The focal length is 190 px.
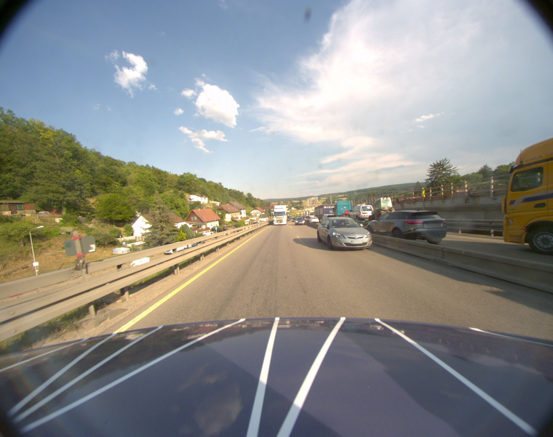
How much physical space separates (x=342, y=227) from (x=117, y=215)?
194 ft

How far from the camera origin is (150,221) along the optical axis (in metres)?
41.4

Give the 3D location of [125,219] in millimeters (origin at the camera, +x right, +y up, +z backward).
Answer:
(-43161, 349, -55309)

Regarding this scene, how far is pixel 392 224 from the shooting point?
9.83 meters

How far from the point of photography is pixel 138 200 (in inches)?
2572

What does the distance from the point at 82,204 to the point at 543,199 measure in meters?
68.7

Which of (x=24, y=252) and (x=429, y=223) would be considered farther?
(x=24, y=252)

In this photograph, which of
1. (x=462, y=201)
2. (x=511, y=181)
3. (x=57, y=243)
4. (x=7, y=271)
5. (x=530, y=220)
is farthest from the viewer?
(x=57, y=243)

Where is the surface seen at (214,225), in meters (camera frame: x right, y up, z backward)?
(-23.29, -1.94, -71.41)

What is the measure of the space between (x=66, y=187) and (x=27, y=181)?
8469 mm

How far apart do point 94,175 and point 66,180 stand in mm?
31683

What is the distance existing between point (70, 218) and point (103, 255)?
15.8 metres

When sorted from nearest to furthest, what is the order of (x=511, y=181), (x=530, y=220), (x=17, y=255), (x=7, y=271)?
(x=530, y=220) < (x=511, y=181) < (x=7, y=271) < (x=17, y=255)

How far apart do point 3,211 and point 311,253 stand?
6197 cm

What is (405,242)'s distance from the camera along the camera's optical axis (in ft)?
28.9

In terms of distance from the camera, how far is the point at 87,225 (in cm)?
4360

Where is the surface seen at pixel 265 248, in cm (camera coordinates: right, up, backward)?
(-67, -154, -1071)

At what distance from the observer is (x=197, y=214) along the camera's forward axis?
2711 inches

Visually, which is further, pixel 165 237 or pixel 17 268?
pixel 165 237

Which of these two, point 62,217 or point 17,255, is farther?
point 62,217

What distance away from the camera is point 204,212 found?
72191 millimetres

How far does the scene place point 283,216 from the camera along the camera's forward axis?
39319mm

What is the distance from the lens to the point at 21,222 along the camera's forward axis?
122 ft
